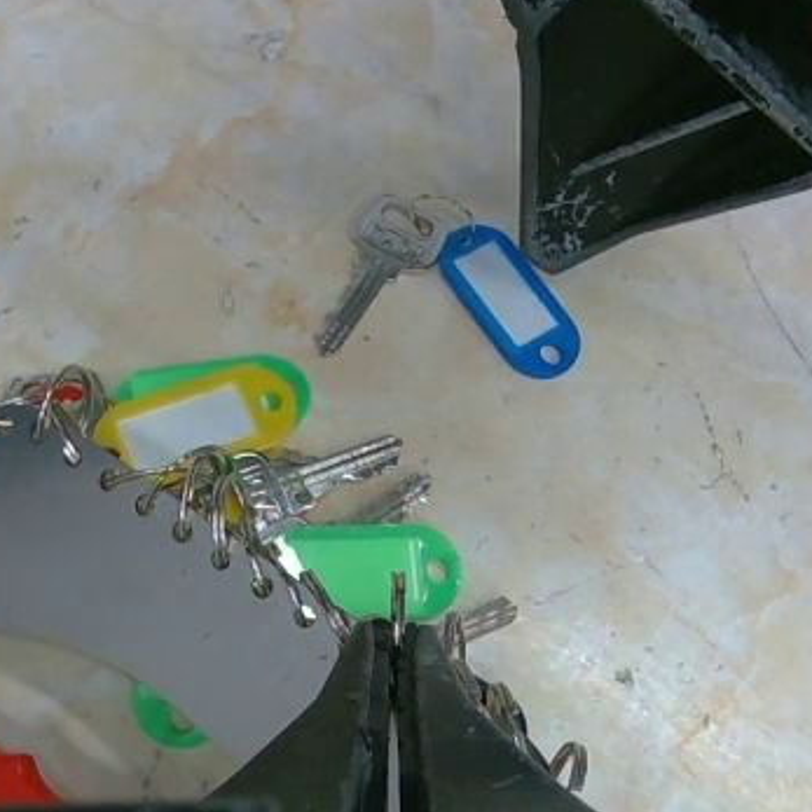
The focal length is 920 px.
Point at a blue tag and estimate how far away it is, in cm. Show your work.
Pixel: (534, 333)
Endpoints: (456, 230), (564, 374)
Size in pixels = sqrt((564 - 456)^2 + (374 - 230)^2) = 180 px
True size ≈ 5.0 cm
Distance = focal length * true size / size in pixels = 920 * 5.0 / 180 = 25.6 cm
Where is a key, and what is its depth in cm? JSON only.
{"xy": [394, 237], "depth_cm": 24.8}
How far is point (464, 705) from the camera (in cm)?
10.8
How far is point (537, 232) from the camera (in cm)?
21.5
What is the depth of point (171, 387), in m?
0.218
